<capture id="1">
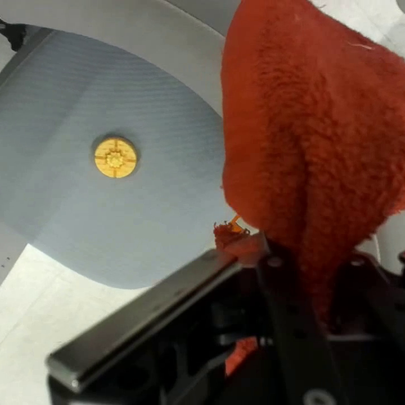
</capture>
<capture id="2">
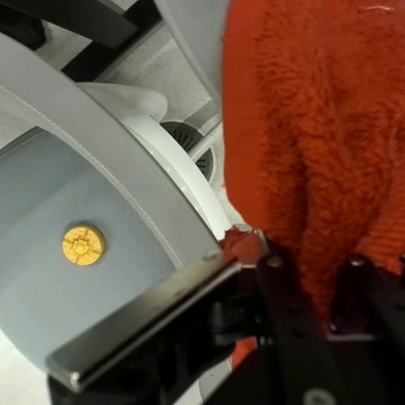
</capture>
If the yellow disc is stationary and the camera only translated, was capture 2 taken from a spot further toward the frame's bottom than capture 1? No
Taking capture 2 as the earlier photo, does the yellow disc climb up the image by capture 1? Yes
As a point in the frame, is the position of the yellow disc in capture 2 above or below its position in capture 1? Below
